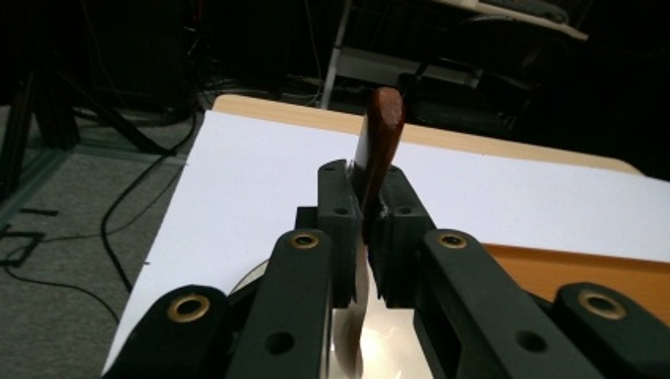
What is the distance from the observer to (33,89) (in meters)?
1.09

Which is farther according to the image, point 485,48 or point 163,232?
point 485,48

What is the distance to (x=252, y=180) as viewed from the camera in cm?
34.3

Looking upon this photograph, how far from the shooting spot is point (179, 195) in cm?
30.8

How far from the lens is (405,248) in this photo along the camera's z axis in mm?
83

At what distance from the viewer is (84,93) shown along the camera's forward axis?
1183 mm

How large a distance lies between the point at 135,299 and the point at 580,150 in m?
1.66

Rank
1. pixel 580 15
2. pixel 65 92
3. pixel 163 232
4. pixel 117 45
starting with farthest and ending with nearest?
pixel 580 15
pixel 117 45
pixel 65 92
pixel 163 232

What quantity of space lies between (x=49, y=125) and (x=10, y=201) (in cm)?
31.0

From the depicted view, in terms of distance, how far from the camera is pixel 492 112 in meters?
1.32

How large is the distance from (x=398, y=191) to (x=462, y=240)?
23mm

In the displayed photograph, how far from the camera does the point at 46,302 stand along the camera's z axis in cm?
83.6

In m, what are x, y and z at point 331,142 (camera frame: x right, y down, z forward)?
(-0.005, -0.059, 0.431)

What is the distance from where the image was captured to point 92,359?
768 mm

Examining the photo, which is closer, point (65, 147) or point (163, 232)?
point (163, 232)

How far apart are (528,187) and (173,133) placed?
1.43 meters

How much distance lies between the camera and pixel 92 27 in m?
1.25

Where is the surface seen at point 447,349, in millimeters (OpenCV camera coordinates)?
(23, 33, 71)

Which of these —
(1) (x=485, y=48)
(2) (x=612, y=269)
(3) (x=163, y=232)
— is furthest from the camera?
(1) (x=485, y=48)

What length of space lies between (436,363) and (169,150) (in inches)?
58.07

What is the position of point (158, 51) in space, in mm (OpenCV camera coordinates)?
(-706, -556, 1365)

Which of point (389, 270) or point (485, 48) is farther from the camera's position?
point (485, 48)

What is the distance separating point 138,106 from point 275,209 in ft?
4.81
